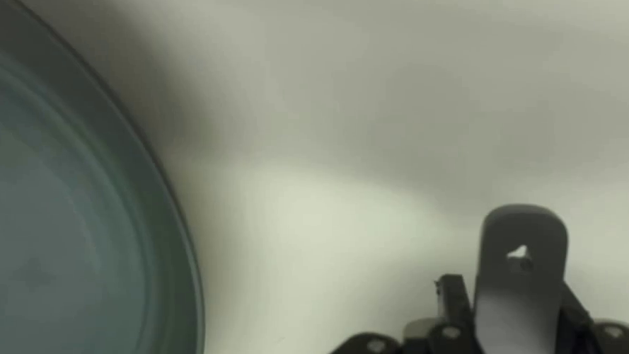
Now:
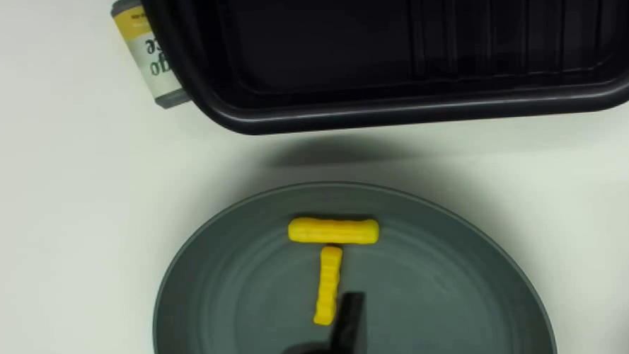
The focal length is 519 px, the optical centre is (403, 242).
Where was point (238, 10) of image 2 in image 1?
out of view
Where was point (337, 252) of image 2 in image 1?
out of view
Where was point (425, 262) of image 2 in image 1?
[28, 135]
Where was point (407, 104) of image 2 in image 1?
out of view
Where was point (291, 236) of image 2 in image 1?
out of view
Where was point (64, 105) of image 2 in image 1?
out of view
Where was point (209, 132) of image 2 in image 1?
out of view
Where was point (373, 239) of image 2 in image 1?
out of view
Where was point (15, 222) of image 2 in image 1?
out of view
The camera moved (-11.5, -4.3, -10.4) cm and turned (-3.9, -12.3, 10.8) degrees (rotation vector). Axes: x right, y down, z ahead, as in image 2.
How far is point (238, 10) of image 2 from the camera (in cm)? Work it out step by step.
Match in image 1: out of view, so can't triangulate
Depth by eye ≈ 27.4 cm
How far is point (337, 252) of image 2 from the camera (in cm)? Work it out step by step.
Match in image 1: out of view, so can't triangulate
Depth by eye ≈ 31.6 cm
